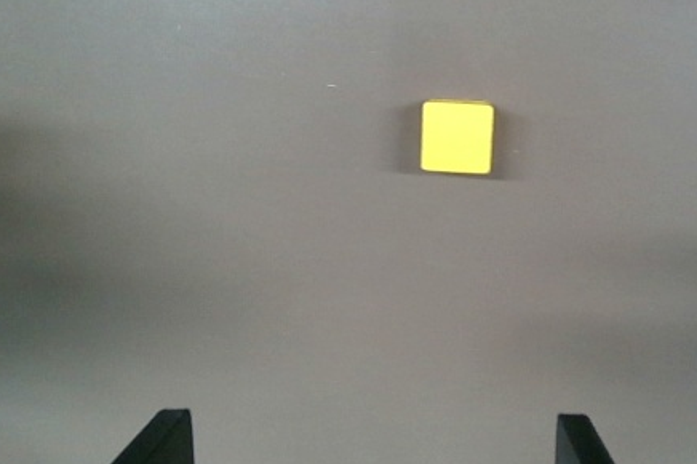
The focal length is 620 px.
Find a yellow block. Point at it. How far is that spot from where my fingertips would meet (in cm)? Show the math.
Where the fingertips would meet: pixel (380, 429), depth ≈ 16.4 cm
Yellow block: pixel (454, 125), depth ≈ 43.6 cm
Forward = object depth - fingertip depth = 43.6 - 16.4 = 27.2 cm
Right of the fingertips ≈ 3.4 cm
Down from the fingertips ≈ -11.5 cm
Distance = √(forward² + right² + down²) = √(27.2² + 3.4² + (-11.5)²) = 29.7 cm
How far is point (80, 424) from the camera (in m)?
0.577
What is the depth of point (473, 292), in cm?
51.4
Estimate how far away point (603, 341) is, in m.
0.512
